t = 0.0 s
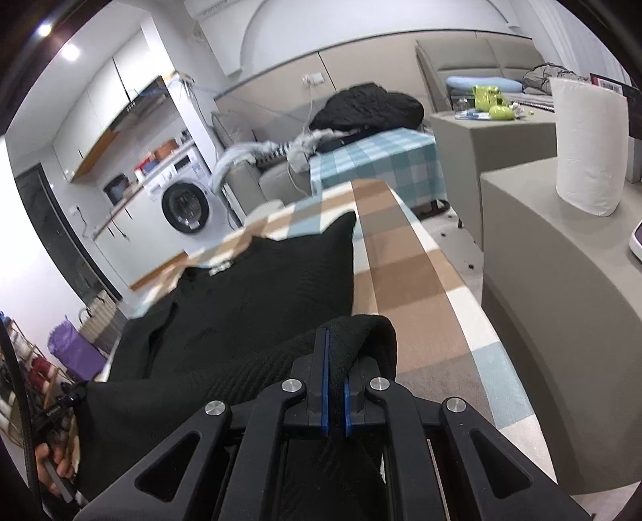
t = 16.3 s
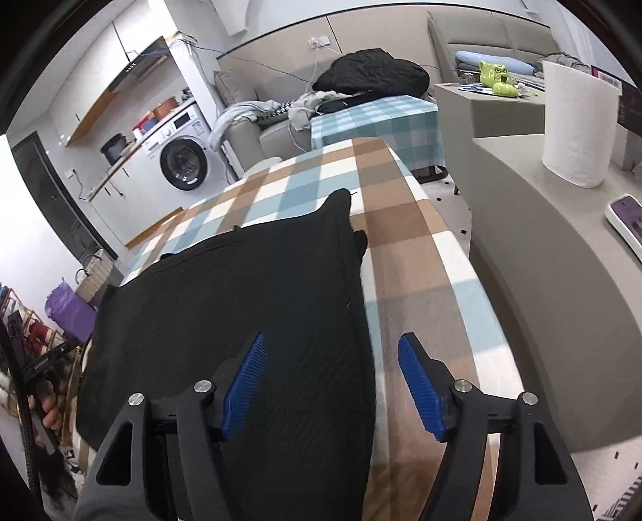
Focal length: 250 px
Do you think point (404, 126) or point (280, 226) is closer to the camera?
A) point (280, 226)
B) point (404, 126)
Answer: A)
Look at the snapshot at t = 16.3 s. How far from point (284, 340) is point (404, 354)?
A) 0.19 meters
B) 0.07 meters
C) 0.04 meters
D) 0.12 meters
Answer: D)
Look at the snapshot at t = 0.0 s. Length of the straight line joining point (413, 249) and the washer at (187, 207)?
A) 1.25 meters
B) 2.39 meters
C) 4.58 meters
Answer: B)
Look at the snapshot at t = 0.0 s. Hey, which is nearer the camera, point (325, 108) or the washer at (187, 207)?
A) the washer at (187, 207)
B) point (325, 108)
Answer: B)
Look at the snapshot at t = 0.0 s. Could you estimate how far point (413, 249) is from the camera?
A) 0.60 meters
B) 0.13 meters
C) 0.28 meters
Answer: C)
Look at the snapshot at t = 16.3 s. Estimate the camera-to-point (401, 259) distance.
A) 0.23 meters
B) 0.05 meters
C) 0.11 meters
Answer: A)
